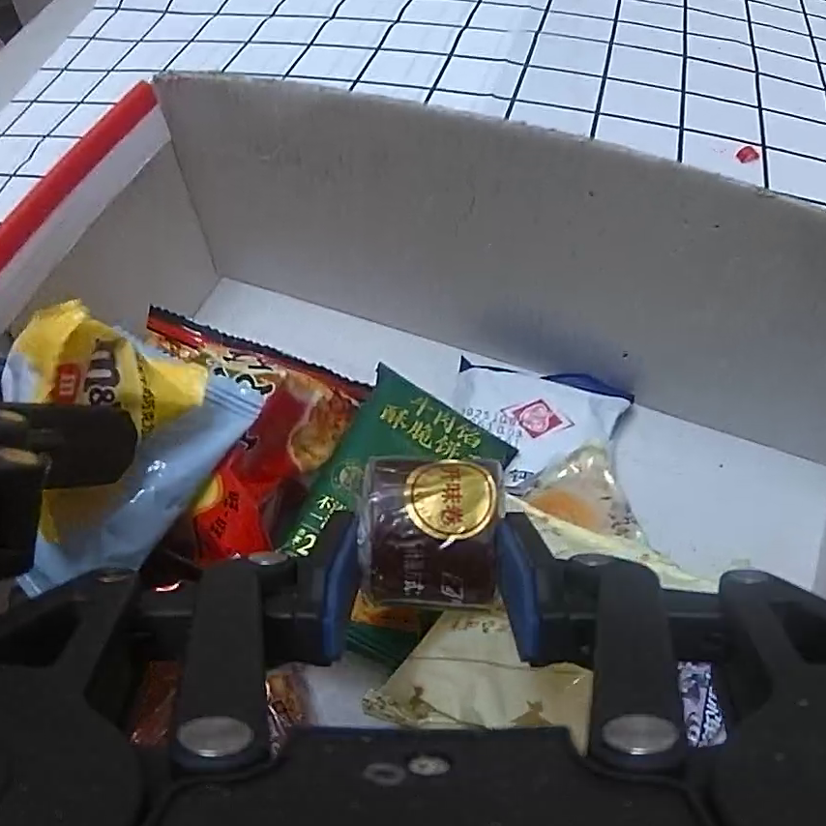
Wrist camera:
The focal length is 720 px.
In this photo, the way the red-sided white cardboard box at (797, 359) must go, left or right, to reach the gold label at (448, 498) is left.
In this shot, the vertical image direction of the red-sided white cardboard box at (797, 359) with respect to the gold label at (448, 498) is up.
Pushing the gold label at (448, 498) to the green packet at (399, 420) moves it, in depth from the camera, farther
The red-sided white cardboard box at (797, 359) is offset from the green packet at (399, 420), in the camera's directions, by 13.0 cm to the right, 1.9 cm up and 0.9 cm back.
